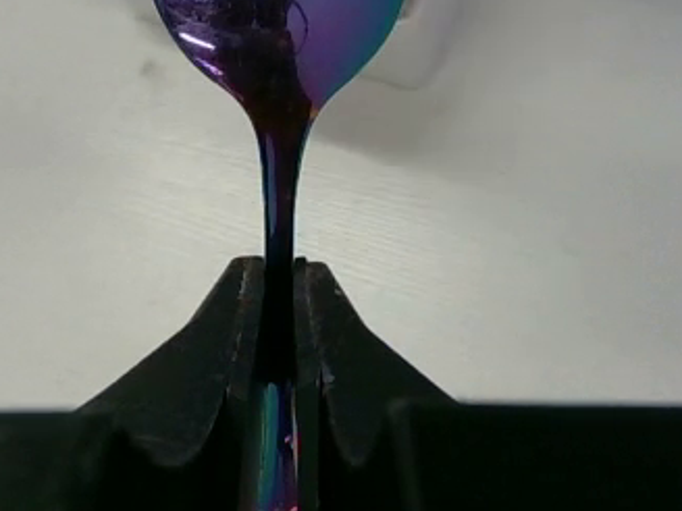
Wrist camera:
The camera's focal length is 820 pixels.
Looking through the camera, the point at (90,231) is about 43 cm away.
From the lens, the point at (121,67) is about 46 cm away.
From the viewpoint of this photo, the point at (610,13) is 41 cm away.
Comparing the point at (229,5) with the point at (242,266), the nearer to the camera is the point at (229,5).
Looking through the camera, the point at (587,202) is about 39 cm away.
The real-world distance between the point at (229,5) and the point at (610,13) is approximately 35 cm.
The range from the camera to the point at (473,214) is 40 cm.
The real-world distance between the point at (121,67) and the point at (587,202) is approximately 26 cm.
